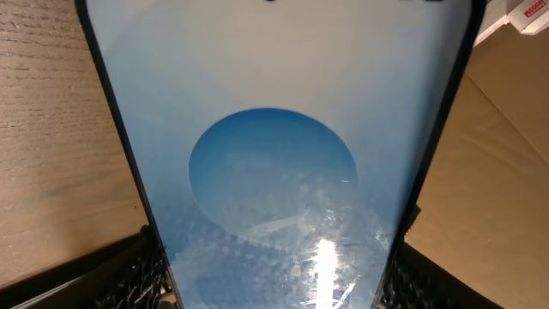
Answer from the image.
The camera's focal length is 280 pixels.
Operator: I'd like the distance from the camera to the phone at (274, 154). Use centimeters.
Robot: roughly 7 centimeters
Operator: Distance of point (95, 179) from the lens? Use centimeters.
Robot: roughly 18 centimeters
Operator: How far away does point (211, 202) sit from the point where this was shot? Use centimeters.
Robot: roughly 8 centimeters
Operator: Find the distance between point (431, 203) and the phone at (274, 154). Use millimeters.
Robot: roughly 906 millimeters
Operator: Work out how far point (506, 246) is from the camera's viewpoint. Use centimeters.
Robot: roughly 72 centimeters
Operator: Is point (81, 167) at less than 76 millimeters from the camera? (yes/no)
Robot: no
